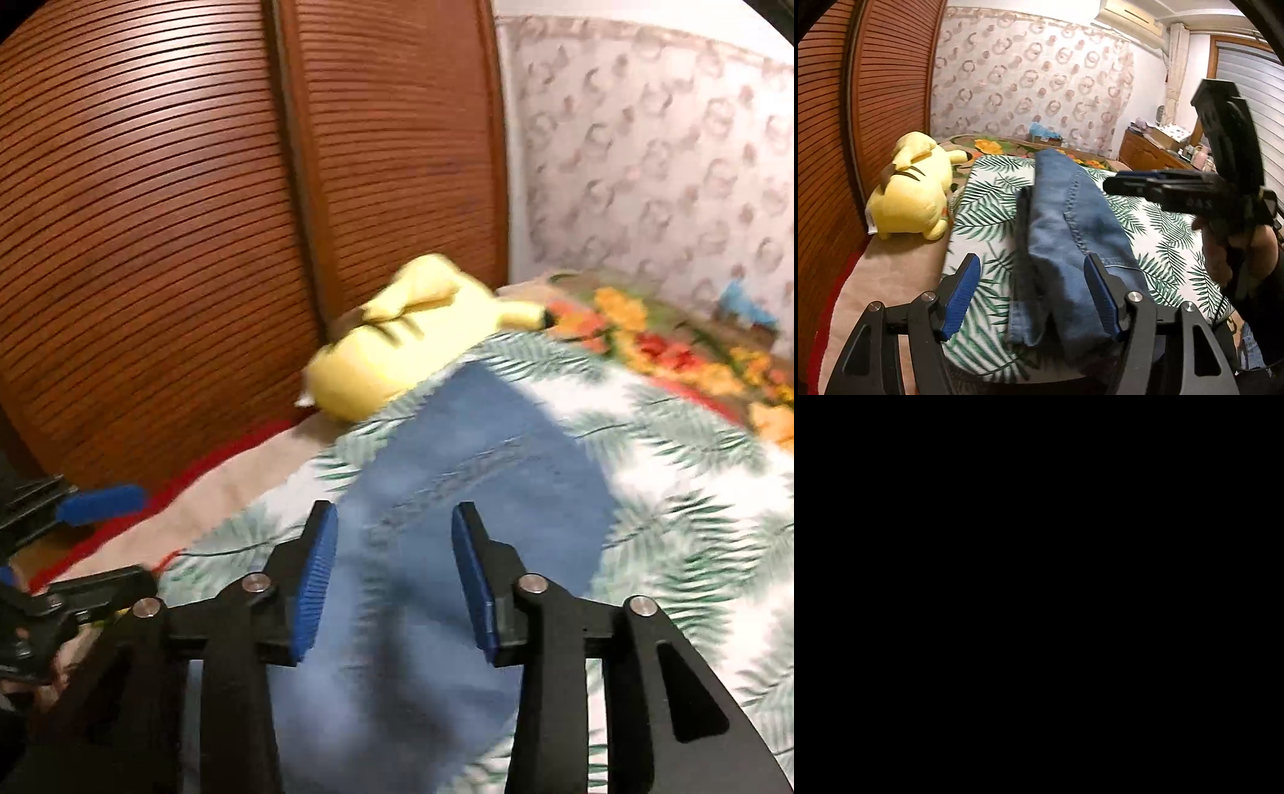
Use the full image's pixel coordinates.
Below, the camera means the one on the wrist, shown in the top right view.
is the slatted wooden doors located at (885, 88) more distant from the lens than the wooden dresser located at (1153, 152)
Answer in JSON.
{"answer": false}
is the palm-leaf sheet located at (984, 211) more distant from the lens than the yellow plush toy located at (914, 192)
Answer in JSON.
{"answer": false}
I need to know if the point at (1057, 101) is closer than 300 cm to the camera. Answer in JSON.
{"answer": true}
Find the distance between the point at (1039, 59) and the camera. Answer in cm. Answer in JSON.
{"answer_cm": 162.8}
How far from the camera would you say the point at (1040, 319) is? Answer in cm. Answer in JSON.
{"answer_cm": 15.0}
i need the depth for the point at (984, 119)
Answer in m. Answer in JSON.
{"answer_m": 1.872}
